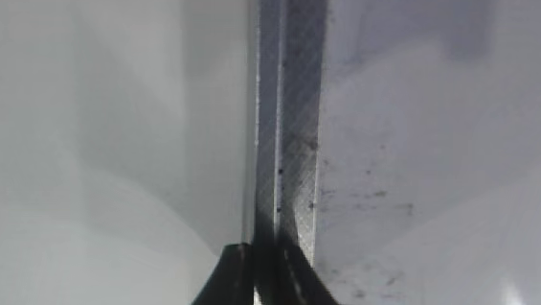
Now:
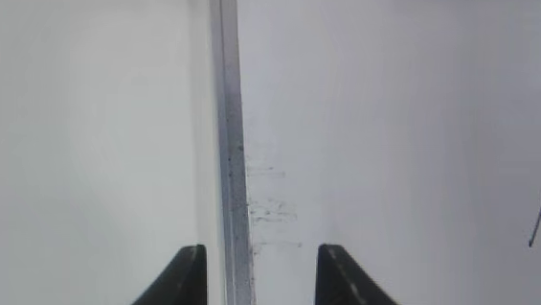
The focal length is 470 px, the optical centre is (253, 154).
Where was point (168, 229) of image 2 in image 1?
[121, 300]
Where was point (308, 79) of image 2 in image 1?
out of view
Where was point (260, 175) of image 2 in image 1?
[358, 187]
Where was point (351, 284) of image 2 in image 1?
on the gripper
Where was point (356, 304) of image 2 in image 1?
on the gripper
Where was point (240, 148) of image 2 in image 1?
[315, 116]
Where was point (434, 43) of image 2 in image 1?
out of view
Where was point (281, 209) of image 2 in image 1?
[394, 268]
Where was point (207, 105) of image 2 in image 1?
out of view
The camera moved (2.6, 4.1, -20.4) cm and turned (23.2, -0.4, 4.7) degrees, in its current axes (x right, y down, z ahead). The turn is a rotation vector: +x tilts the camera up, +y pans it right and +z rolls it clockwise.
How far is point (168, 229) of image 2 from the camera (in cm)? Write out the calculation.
Same point in image 1: (121, 300)
Lens distortion: small
Without the rotation = (121, 300) rotated by (-23.2, 0.4, -4.7) degrees = (115, 569)
Disparity in y = 569 - 229 = 340 px
Pixels from centre = 569 - 154 = 415 px
Depth = (focal length * move down - pixels from centre * move ahead) / disparity = (470 * 4.1 - 415 * (-20.4)) / 340 = (1927 - (-8466)) / 340 = 10393 / 340 = 30.6 cm
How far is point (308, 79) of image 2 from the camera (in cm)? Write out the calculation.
Same point in image 1: out of view, so can't triangulate
Estimated depth ~ 32.8 cm
